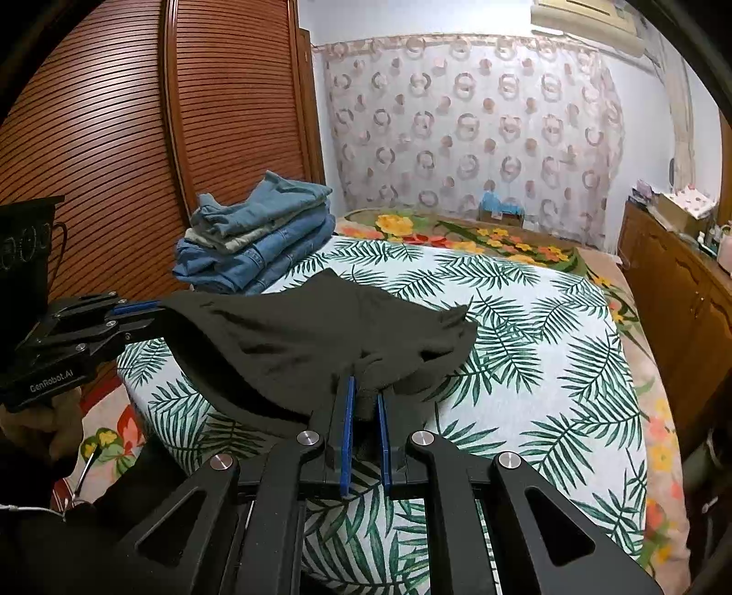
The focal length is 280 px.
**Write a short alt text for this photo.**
Robot grippers handle a dark garment on a bed with a leaf-print sheet, near a stack of folded denim.

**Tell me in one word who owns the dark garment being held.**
Unknown

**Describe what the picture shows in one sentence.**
In a bedroom, black robotic grippers hold a dark piece of clothing over a bed covered in a white sheet with green leaves, with folded blue clothes stacked at the left and a patterned curtain behind.

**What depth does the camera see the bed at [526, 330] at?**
The bed at [526, 330] sits about 12 inches away.

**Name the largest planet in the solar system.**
Jupiter

